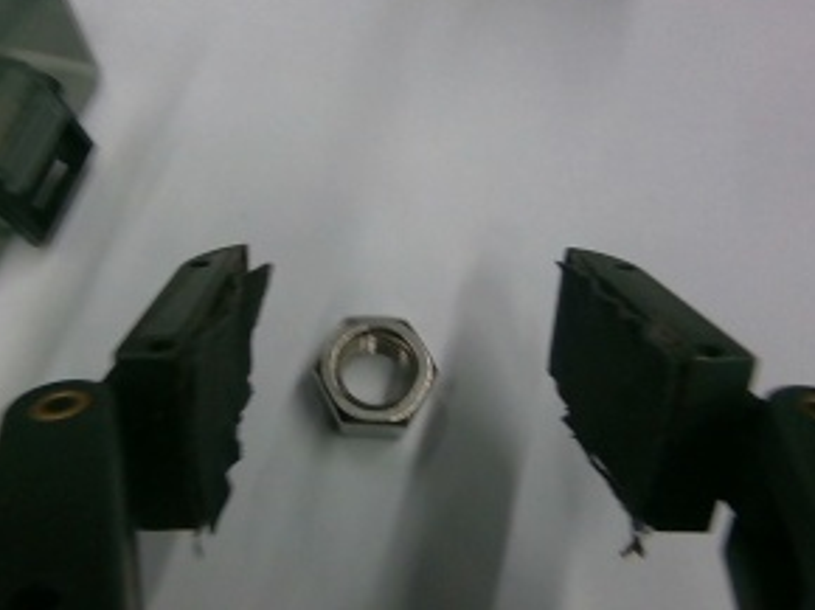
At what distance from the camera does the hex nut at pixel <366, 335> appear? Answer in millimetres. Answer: 118 millimetres
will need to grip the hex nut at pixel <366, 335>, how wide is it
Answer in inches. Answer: 0.9 inches
